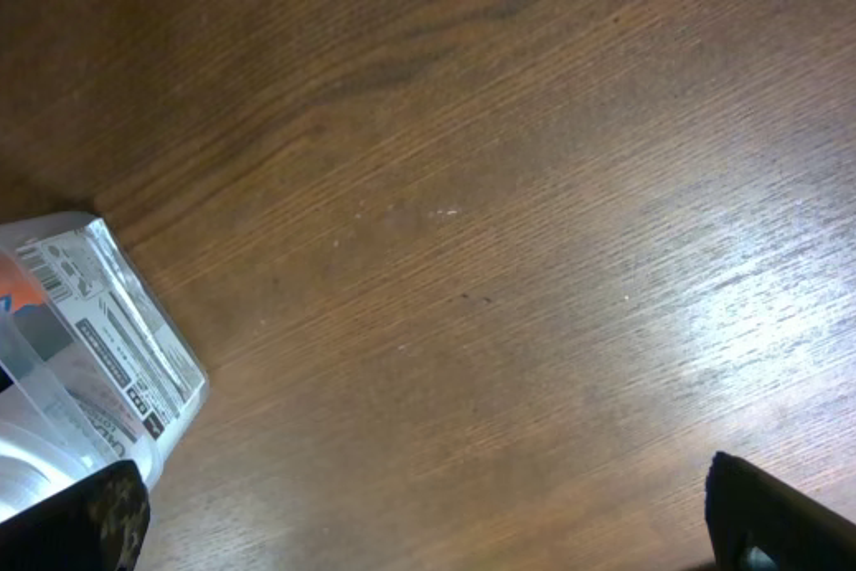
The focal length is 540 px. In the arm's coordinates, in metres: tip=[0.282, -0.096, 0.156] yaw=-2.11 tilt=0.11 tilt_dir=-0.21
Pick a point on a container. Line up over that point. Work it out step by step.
Container: at (45, 386)
Going straight down, the gripper lands at: (421, 257)
Error right in the image ≈ -0.122 m
Error up in the image ≈ -0.022 m
Image right, in the arm's axes = (cos(yaw), sin(yaw)) = (cos(-2.11), sin(-2.11)) = (-0.513, -0.858)
Image up, in the arm's axes = (-sin(yaw), cos(yaw)) = (0.858, -0.513)
Move = error right × image right + error up × image up = -0.122 × (-0.513, -0.858) + (-0.022) × (0.858, -0.513) = (0.044, 0.116) m
New position = tip + move = (0.282, -0.096) + (0.044, 0.116) = (0.326, 0.020) m
Distance to move = √(0.044² + 0.116²) = 0.124 m
Already lined up (within 0.02 m)? 0.124 ≥ 0.02, so no
